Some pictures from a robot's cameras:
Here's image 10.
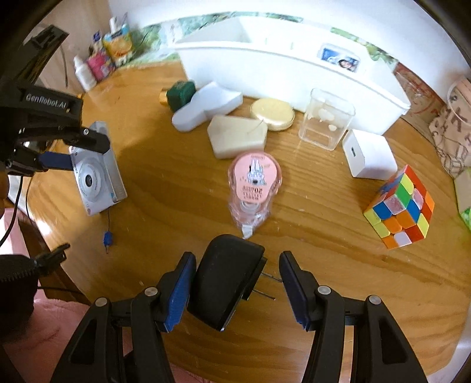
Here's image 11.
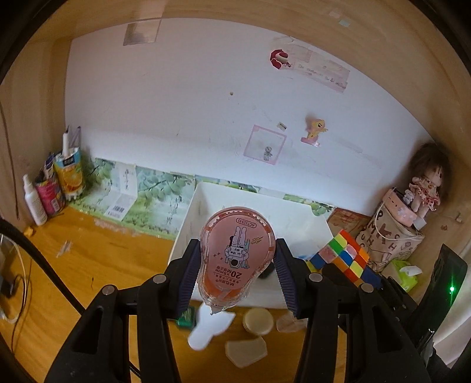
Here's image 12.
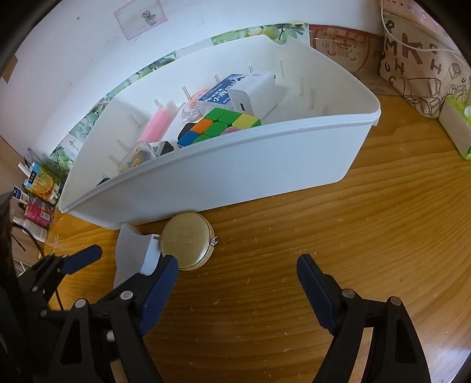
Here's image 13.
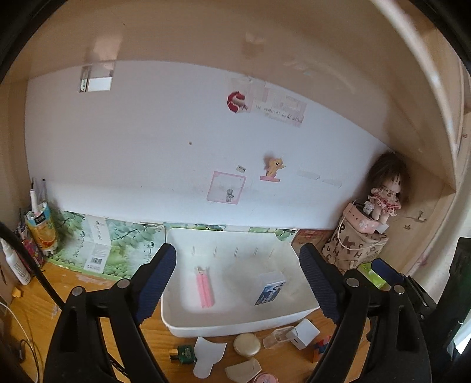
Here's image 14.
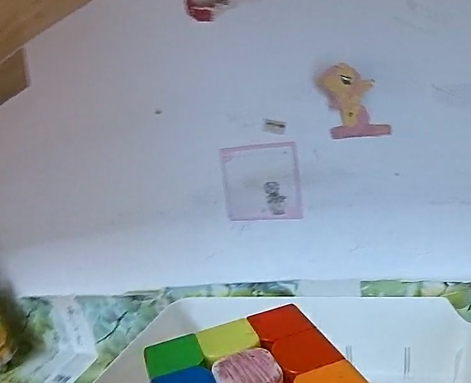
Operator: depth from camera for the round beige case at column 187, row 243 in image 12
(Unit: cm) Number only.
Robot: 15.0
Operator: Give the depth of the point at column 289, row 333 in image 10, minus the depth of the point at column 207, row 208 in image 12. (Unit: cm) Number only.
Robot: -4.5
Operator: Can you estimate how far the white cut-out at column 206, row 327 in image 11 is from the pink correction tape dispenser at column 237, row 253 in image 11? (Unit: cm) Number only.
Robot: 20.3
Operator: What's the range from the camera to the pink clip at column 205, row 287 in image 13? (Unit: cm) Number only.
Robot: 36.7
